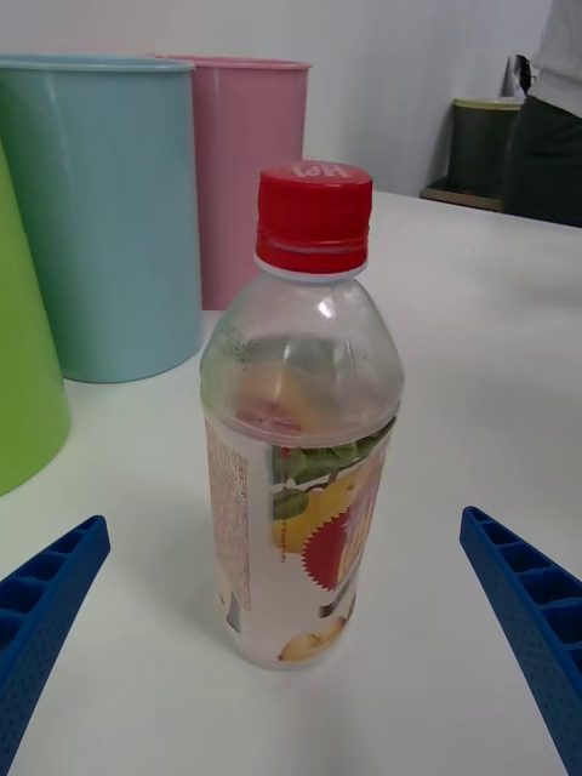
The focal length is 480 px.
The bottle width?
=> Roughly 6.2 centimeters
